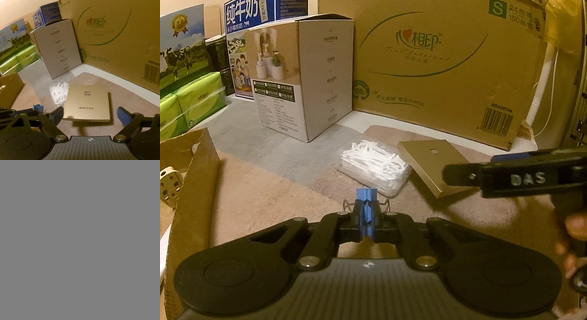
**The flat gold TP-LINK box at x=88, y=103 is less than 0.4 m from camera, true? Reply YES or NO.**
YES

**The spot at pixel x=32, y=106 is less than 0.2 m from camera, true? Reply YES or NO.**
NO

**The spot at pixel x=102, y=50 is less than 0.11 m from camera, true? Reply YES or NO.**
NO

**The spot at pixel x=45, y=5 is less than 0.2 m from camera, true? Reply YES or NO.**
NO

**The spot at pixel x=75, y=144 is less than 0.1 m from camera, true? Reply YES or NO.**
YES

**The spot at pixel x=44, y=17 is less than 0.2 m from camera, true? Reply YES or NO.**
NO

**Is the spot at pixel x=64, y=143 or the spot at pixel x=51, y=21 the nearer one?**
The spot at pixel x=64, y=143

